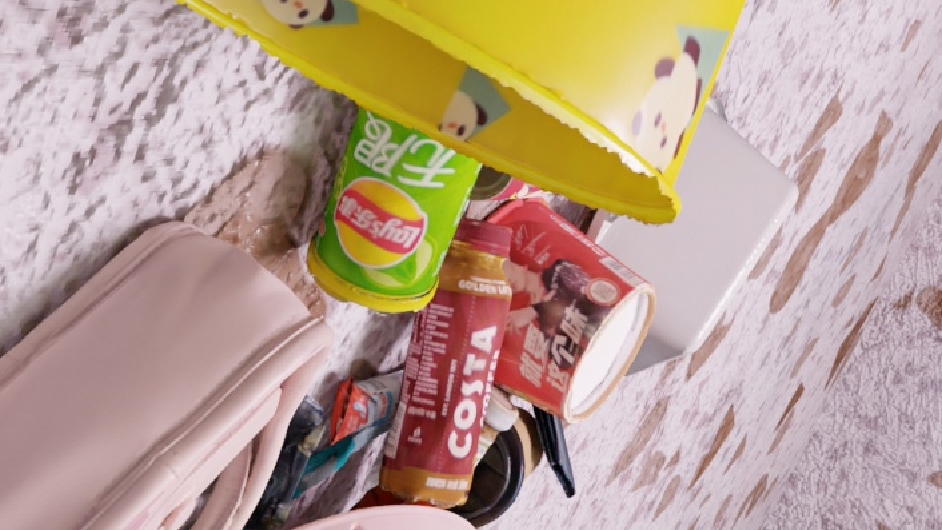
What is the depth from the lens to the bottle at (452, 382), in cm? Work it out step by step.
Edges: (485, 221), (416, 503)
Physical size across the view ≈ 18.1 cm
Size in the image = √((485 - 416)² + (503 - 221)²) = 290 px
Focal length ≈ 1220 px
Depth = focal length · physical size / size in the image = 1220 · 18.1 / 290 = 76.1 cm
